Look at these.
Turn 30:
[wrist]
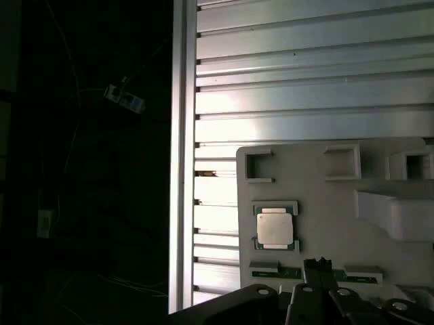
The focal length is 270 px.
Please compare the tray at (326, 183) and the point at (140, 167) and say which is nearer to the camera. Depth-wise, of the tray at (326, 183) and the point at (140, 167), the nearer is the tray at (326, 183).
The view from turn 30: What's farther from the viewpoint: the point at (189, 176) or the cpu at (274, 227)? Between the point at (189, 176) and the cpu at (274, 227), the greater distance from the camera belongs to the point at (189, 176).
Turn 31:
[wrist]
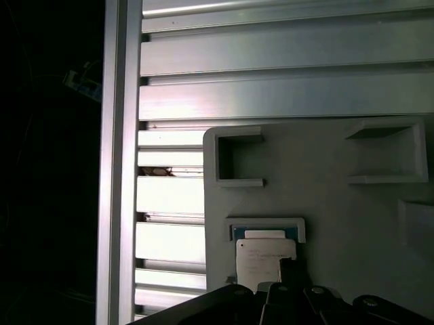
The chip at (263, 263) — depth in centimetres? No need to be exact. Along the camera's viewing axis, the chip at (263, 263) is 18 cm out.
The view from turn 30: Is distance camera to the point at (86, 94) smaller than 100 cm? no
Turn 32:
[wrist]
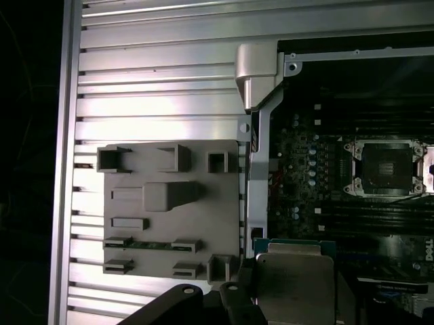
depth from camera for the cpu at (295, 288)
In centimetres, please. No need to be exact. The z-distance from the camera to the cpu at (295, 288) is 12 cm.
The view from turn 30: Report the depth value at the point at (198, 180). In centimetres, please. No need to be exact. The image puts the point at (198, 180) at a depth of 37 cm.
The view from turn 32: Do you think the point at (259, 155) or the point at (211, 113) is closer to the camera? Of the point at (211, 113) and the point at (259, 155), the one nearer the lens is the point at (259, 155).
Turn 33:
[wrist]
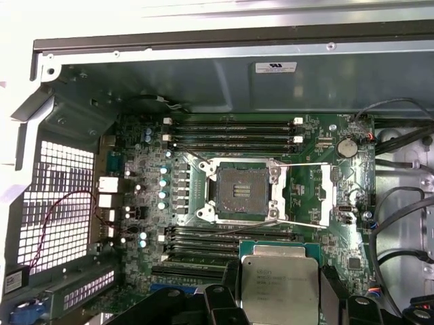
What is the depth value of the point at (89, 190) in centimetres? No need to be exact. Measured from the camera, the point at (89, 190) is 28 cm away.
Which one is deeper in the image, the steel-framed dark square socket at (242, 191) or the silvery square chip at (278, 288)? Between the silvery square chip at (278, 288) and the steel-framed dark square socket at (242, 191), the object deeper in the scene is the steel-framed dark square socket.
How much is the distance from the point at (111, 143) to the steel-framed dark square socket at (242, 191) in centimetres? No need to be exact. Taking depth into account, the point at (111, 143) and the steel-framed dark square socket at (242, 191) are 16 cm apart.
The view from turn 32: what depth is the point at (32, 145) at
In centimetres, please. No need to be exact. Along the camera's viewing axis, the point at (32, 145) is 145 cm out.
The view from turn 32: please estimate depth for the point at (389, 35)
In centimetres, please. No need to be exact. The distance from the camera to the point at (389, 35) is 21 cm.
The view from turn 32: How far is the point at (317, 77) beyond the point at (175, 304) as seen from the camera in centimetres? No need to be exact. Compared with the point at (175, 304), the point at (317, 77) is farther from the lens by 18 cm.
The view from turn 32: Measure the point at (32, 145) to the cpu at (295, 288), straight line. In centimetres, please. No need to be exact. From the point at (32, 145) to the cpu at (295, 288) it is 170 cm.
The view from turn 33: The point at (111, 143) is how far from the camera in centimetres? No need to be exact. The point at (111, 143) is at a depth of 30 cm.
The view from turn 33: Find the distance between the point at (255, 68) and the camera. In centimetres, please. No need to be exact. Along the camera's viewing axis, the point at (255, 68) is 19 cm out.
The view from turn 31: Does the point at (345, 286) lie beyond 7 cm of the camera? yes
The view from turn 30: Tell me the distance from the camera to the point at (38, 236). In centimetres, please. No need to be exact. The point at (38, 236) appears at a camera distance of 164 cm.
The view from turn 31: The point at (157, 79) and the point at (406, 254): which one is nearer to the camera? Measured from the camera, the closer of the point at (157, 79) and the point at (406, 254) is the point at (406, 254).
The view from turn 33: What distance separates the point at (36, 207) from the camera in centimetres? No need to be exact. The z-distance from the camera to the point at (36, 207) is 20 cm.
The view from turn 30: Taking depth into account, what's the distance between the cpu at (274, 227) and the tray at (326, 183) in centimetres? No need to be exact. A straight line from the cpu at (274, 227) to the tray at (326, 183) would be 8 cm long.
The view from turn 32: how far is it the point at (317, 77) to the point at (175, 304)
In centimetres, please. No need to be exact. The distance of the point at (317, 77) from the point at (175, 304) is about 25 cm.
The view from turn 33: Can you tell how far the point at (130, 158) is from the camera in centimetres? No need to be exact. Measured from the camera, the point at (130, 158) is 32 cm away.
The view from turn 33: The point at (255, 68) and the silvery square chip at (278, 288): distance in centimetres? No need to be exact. The real-world distance between the point at (255, 68) and the silvery square chip at (278, 288) is approximately 15 cm.
